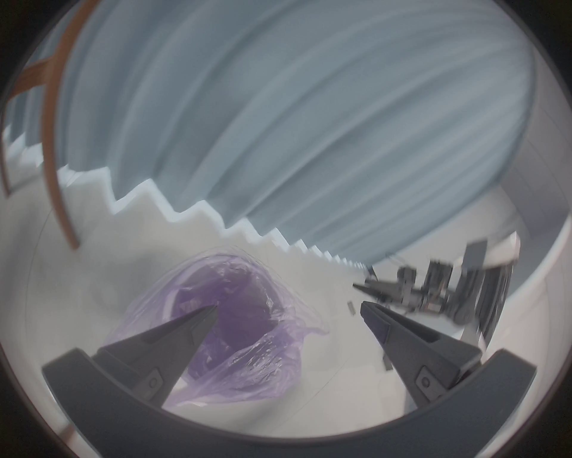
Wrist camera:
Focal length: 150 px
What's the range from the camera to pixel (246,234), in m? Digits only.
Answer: 0.663
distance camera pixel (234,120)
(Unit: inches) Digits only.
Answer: 10.5
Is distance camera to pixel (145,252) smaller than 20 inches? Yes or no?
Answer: yes
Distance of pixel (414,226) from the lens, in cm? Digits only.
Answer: 122.1
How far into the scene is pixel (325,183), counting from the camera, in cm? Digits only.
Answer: 51.3
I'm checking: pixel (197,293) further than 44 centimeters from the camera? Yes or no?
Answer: no
